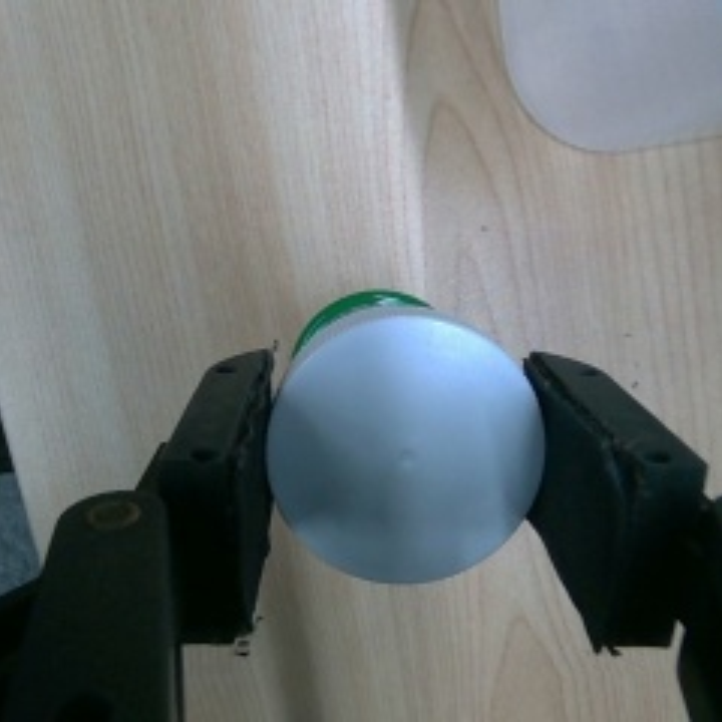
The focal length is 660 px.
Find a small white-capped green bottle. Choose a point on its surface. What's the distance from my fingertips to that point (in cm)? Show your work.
Where the fingertips would meet: at (393, 398), depth ~ 11.2 cm
Small white-capped green bottle: at (404, 446), depth ~ 8.9 cm
Forward = object depth - fingertip depth = 8.9 - 11.2 = -2.3 cm
Right of the fingertips ~ 0.0 cm
Down from the fingertips ~ 0.5 cm
Straight-line distance = sqrt(forward**2 + right**2 + down**2) = sqrt((-2.3)**2 + 0.0**2 + 0.5**2) = 2.4 cm
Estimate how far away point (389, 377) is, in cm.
8.8
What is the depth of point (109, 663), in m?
0.05
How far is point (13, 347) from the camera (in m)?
0.18
